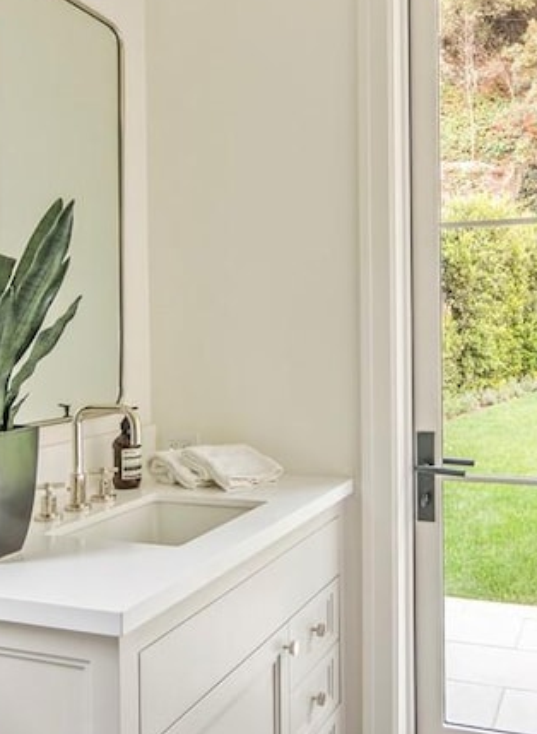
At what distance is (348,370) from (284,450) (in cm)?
28

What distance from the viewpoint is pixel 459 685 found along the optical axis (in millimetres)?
2070

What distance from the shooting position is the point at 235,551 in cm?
141

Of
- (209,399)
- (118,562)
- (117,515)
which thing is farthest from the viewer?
(209,399)

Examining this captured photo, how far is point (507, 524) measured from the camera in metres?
2.01

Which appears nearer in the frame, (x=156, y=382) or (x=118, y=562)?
(x=118, y=562)

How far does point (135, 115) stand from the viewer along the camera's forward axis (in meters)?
2.25

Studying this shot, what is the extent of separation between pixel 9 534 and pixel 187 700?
0.42 metres

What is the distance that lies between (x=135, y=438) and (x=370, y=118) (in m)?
0.98

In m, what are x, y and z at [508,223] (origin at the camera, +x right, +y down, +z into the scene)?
(0.61, -0.36, 2.02)

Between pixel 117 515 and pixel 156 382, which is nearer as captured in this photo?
pixel 117 515

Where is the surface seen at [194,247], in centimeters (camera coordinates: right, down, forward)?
(-20, -32, 224)

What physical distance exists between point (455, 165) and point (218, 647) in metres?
1.35

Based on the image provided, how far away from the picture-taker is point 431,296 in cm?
209

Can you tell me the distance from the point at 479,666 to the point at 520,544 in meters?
0.35

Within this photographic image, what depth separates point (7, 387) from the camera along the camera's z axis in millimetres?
1461

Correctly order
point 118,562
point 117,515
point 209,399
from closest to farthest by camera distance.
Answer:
point 118,562 < point 117,515 < point 209,399

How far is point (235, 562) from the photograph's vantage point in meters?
1.40

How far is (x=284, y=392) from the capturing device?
6.97ft

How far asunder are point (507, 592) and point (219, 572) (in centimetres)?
99

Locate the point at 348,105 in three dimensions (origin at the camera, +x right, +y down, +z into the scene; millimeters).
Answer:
(204, -657, 2047)

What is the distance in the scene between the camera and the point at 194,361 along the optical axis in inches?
88.3

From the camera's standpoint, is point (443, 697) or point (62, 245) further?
point (443, 697)
